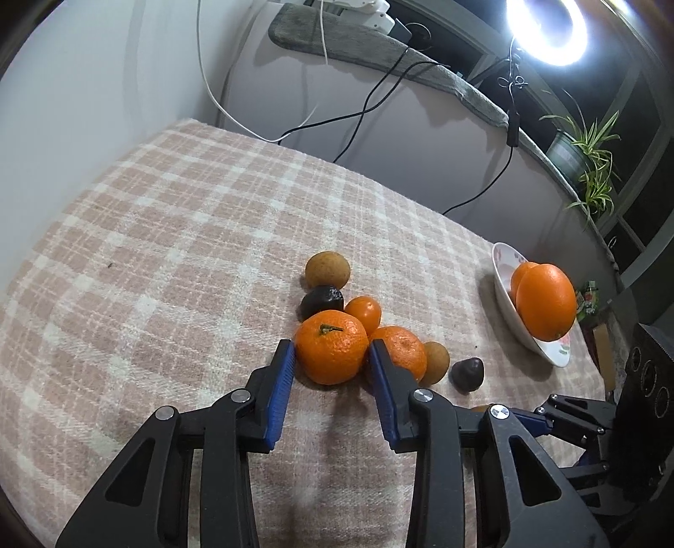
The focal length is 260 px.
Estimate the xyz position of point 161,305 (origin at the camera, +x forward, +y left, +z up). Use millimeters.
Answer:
(116, 90, -13)

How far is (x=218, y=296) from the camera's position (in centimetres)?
13.4

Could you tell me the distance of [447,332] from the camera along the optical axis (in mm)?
193

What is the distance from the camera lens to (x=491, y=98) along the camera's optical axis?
34.3cm

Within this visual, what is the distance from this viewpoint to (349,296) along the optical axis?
17.6cm

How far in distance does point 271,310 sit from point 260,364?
0.03m

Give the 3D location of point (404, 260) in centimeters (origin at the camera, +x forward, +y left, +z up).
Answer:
(22.3, -6.4, 1.8)

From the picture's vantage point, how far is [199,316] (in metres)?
0.12

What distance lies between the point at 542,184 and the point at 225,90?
2.185 feet

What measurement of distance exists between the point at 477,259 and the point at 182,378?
0.33 meters

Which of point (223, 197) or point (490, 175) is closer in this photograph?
point (223, 197)

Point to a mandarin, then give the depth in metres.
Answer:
(331, 352), 0.112 metres

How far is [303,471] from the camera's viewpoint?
0.10m

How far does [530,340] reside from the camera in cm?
18.9

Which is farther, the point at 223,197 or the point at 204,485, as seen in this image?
the point at 223,197

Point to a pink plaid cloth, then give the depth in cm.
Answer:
(177,219), 15.3 cm

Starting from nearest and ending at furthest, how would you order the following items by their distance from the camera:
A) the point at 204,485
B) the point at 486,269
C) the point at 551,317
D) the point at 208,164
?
the point at 204,485, the point at 551,317, the point at 208,164, the point at 486,269

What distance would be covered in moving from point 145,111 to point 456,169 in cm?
50.4

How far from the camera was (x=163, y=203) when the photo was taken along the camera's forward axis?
6.13 inches
